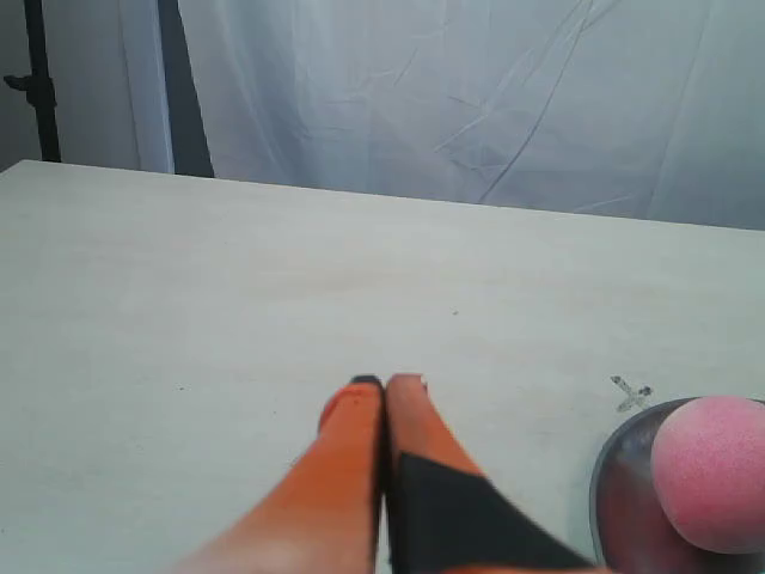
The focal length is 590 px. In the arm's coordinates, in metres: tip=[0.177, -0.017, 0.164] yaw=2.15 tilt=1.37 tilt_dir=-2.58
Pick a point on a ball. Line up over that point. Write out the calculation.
Ball: at (714, 475)
Spot straight below the gripper: below the image
Gap right in the image ≈ 0.174 m
Gap up in the image ≈ 0.104 m
Image right, in the arm's axes = (cos(yaw), sin(yaw)) = (cos(2.15), sin(2.15)) = (-0.547, 0.837)
Image up, in the arm's axes = (-sin(yaw), cos(yaw)) = (-0.837, -0.547)
Move = gap right * image right + gap up * image up = 0.174 * (-0.547, 0.837) + 0.104 * (-0.837, -0.547) = (-0.182, 0.089) m
Target = tip + move = (0.177, -0.017) + (-0.182, 0.089) = (-0.005, 0.072) m
Length of the move = sqrt((-0.182)^2 + 0.089^2) = 0.203 m
Already lined up (within 0.02 m)? 0.203 >= 0.02, so no
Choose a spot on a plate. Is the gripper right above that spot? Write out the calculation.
Plate: at (613, 478)
Spot straight below the gripper: below the image
Gap right in the image ≈ 0.150 m
Gap up in the image ≈ 0.135 m
Image right, in the arm's axes = (cos(yaw), sin(yaw)) = (cos(2.15), sin(2.15)) = (-0.547, 0.837)
Image up, in the arm's axes = (-sin(yaw), cos(yaw)) = (-0.837, -0.547)
Move = gap right * image right + gap up * image up = 0.150 * (-0.547, 0.837) + 0.135 * (-0.837, -0.547) = (-0.195, 0.052) m
Target = tip + move = (0.177, -0.017) + (-0.195, 0.052) = (-0.018, 0.035) m
Length of the move = sqrt((-0.195)^2 + 0.052^2) = 0.202 m
Lined up (within 0.02 m)? 0.202 >= 0.02, so no
